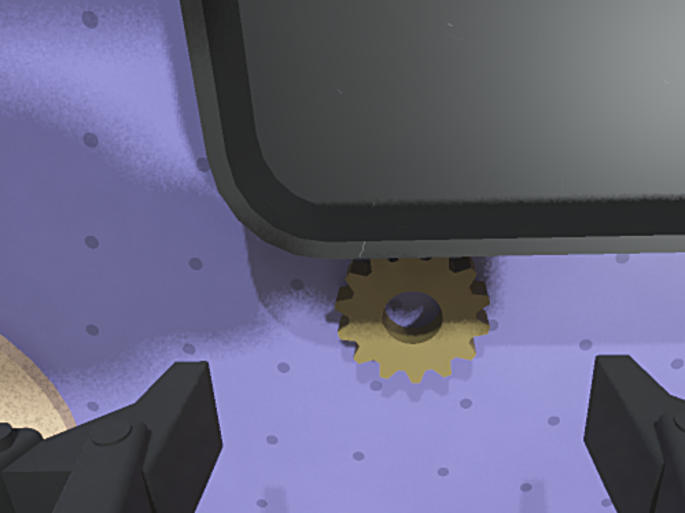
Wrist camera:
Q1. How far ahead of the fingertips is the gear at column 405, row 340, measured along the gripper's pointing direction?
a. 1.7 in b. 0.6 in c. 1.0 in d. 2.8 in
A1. a

